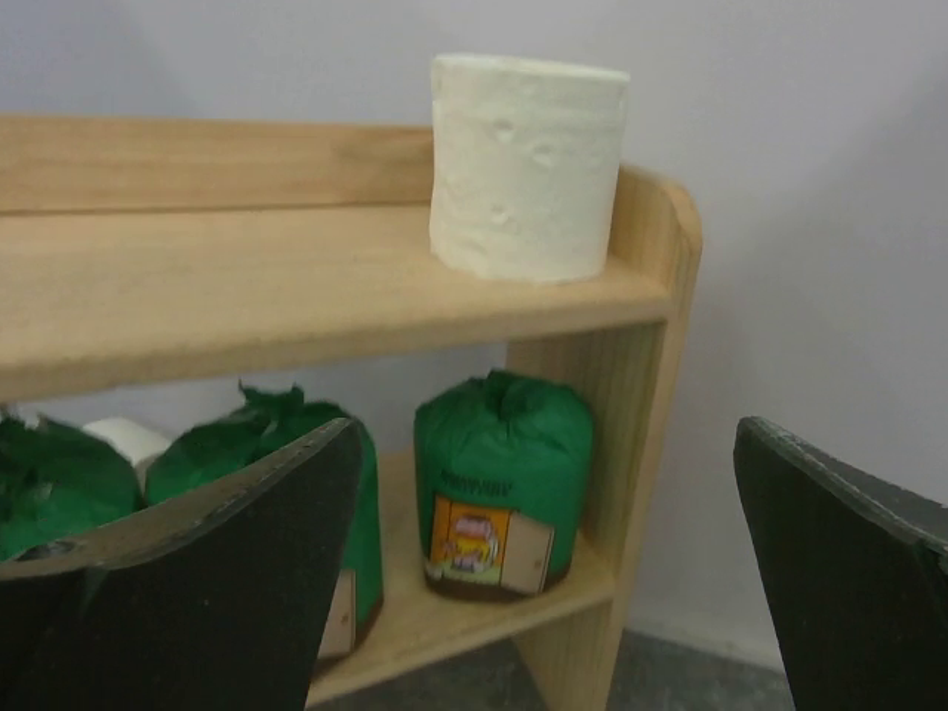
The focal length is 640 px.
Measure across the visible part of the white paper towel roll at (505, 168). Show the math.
Physical size ≈ 9.5 cm
Opposite edges: (434, 162), (617, 178)
Size in the image = √((617 − 434)² + (178 − 162)²) = 184 px
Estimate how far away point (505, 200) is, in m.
0.315
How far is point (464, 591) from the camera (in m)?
0.404
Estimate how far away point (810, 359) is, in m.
0.536
